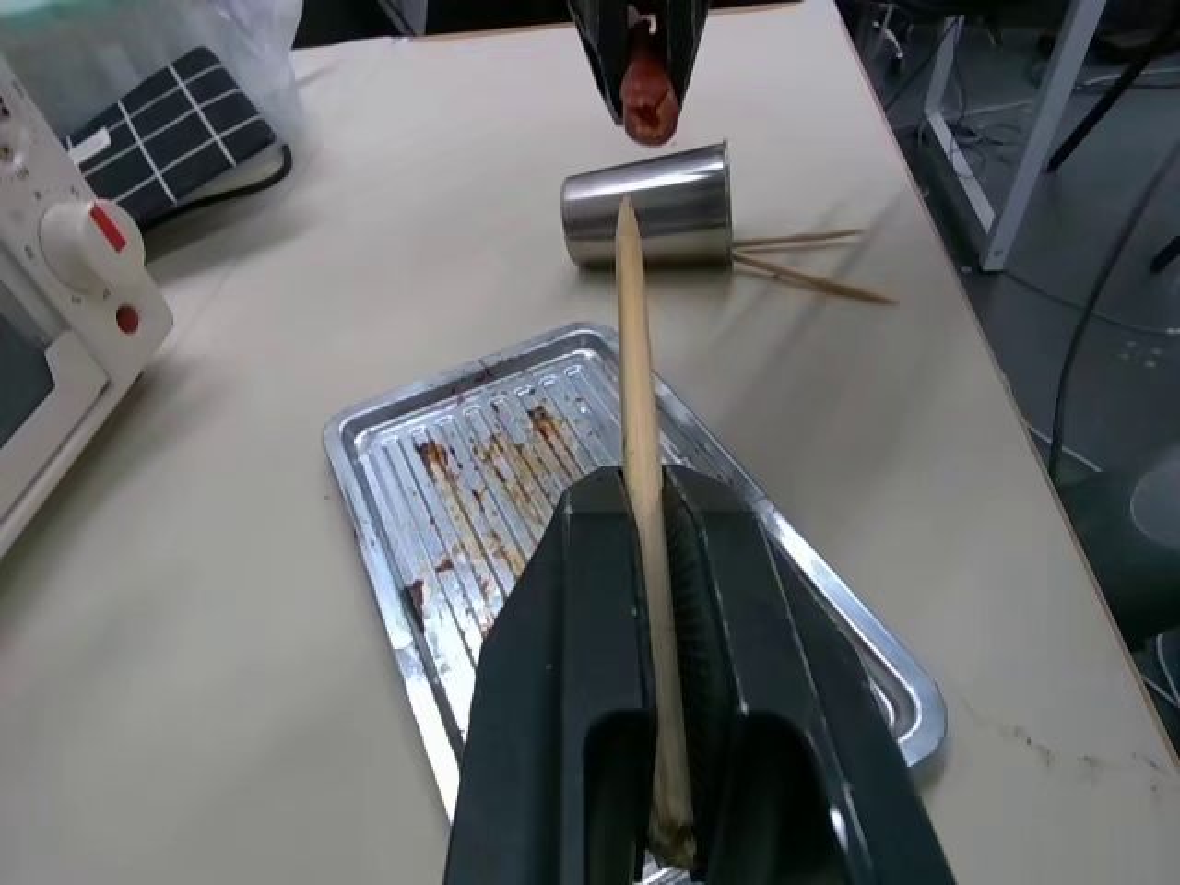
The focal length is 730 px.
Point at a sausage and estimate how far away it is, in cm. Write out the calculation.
Location: (649, 96)
Edges: (650, 48), (650, 144)
Apparent span = 144 - 48 = 96 px
Real span: about 2.3 cm
Depth = focal length * real span / apparent span = 730 * 2.3 / 96 = 17.5 cm
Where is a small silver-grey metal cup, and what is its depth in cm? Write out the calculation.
Location: (677, 192)
Edges: (561, 211), (728, 202)
Apparent span = sqrt((728 - 561)^2 + (211 - 202)^2) = 167 px
Real span: about 8.4 cm
Depth = focal length * real span / apparent span = 730 * 8.4 / 167 = 36.7 cm
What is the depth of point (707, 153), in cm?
34.4
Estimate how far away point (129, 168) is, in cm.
43.4
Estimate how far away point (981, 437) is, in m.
0.274
